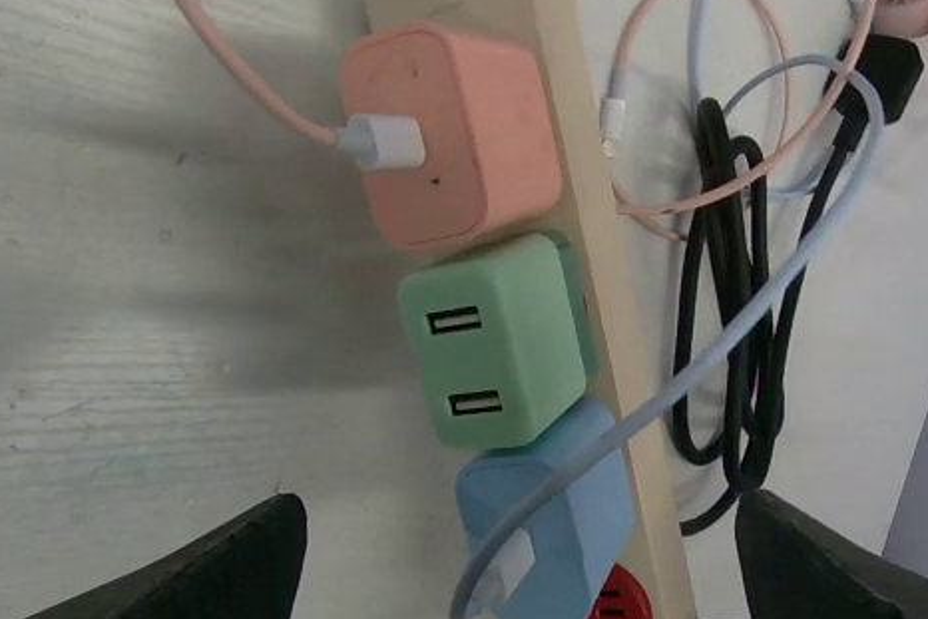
[INFO] the green plug at pixel (496, 339) vs the cream power strip at pixel (606, 269) gripper proximity: the green plug
[INFO] fingertip approach offset of the blue plug at pixel (542, 528): 0.7 centimetres
[INFO] end effector tip to the pink plug at pixel (449, 134) distance: 7.1 centimetres
